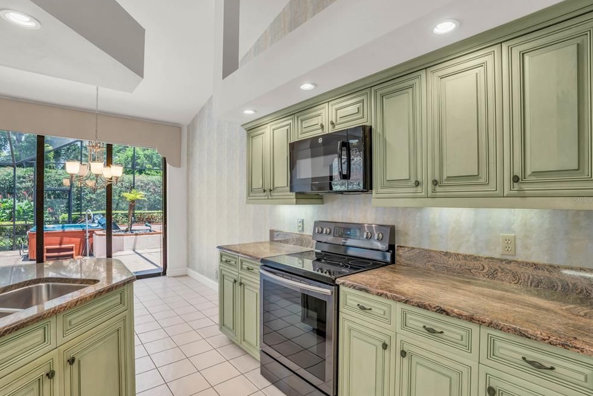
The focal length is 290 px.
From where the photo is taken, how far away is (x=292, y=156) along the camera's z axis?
259cm

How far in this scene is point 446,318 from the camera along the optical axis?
4.34 feet

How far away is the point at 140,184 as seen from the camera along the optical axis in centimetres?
529

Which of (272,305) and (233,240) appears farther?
(233,240)

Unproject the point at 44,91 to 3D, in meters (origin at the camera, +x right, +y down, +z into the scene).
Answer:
(-3.27, -1.38, 3.86)

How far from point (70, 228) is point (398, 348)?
5.10 m

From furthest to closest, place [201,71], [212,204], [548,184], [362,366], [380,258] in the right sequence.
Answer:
[212,204]
[201,71]
[380,258]
[362,366]
[548,184]

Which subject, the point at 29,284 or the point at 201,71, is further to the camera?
the point at 201,71

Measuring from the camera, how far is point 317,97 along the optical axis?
2.38 m

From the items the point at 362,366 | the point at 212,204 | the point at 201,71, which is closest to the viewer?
the point at 362,366

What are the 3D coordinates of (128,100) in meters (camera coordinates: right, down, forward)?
(-2.47, -1.44, 4.36)

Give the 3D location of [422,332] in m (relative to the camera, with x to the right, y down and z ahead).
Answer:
(0.61, 0.65, 1.41)

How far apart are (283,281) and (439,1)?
6.05 ft

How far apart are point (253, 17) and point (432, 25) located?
7.56 ft

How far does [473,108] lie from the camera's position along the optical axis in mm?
1546

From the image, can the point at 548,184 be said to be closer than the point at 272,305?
Yes

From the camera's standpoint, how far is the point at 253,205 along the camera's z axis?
12.2ft

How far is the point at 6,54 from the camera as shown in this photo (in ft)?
5.15

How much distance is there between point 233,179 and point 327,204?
1811 mm

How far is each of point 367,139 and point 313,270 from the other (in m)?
0.97

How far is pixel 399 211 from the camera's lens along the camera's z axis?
216 centimetres

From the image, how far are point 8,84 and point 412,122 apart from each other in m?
4.70

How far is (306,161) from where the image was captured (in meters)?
2.45
